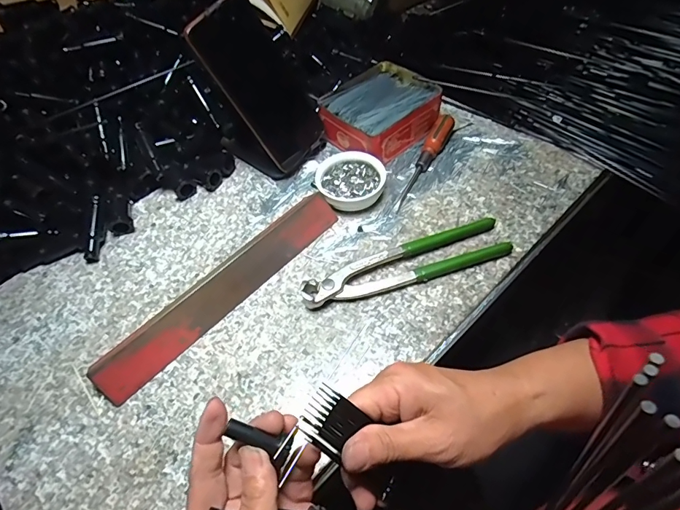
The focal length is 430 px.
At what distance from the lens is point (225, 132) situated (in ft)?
1.723

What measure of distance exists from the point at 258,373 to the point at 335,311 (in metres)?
0.085

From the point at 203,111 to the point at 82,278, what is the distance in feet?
0.780

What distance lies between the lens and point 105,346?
0.380 metres

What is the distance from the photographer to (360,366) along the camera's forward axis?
350 millimetres

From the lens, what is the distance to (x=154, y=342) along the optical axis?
0.361 meters

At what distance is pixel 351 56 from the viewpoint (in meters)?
0.601

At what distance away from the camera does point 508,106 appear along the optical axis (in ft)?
1.675

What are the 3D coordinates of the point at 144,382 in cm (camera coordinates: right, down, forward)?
(-16.4, 10.7, 35.5)

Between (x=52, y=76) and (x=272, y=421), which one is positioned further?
(x=52, y=76)

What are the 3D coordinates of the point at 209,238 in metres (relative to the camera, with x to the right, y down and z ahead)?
(-0.138, -0.017, 0.447)

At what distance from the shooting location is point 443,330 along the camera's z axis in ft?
1.198

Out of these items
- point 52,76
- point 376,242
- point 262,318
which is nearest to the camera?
point 262,318

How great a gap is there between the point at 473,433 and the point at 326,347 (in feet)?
0.492

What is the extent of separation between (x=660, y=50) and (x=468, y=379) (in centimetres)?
47.8

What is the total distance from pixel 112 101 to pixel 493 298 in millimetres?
459

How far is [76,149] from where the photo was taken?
47.4 centimetres

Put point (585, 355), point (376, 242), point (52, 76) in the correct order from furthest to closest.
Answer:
point (52, 76)
point (376, 242)
point (585, 355)

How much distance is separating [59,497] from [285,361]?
18.7cm

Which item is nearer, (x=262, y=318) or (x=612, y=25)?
(x=262, y=318)

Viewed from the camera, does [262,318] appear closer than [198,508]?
No

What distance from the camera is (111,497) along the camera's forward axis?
1.004 ft

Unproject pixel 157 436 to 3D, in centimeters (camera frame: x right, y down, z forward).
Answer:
(-14.2, 14.1, 33.0)
